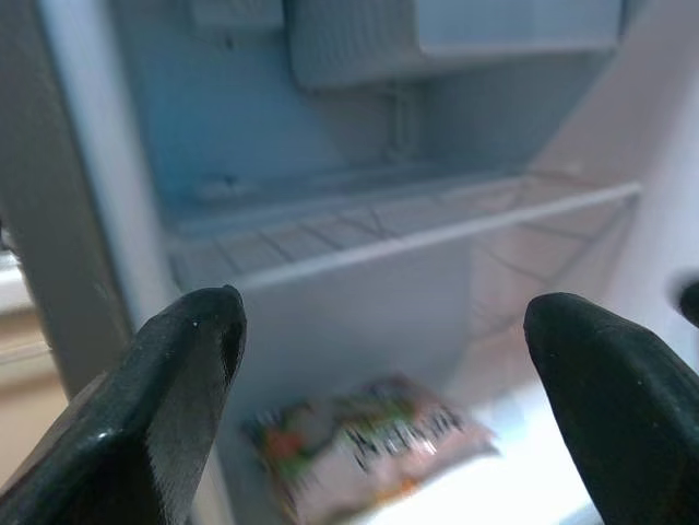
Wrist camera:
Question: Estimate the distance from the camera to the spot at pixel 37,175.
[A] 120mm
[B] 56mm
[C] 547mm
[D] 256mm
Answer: [A]

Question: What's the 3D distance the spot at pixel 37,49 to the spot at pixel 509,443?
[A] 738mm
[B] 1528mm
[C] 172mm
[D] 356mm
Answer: [D]

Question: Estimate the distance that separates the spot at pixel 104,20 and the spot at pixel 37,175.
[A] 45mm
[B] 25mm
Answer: [A]

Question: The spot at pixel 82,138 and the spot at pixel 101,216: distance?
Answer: 20mm

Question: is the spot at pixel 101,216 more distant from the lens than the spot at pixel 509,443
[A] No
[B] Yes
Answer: [A]

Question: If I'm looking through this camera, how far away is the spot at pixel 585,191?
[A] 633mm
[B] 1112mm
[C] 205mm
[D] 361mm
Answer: [D]

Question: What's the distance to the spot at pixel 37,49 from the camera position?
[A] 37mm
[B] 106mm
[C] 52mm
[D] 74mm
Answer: [B]

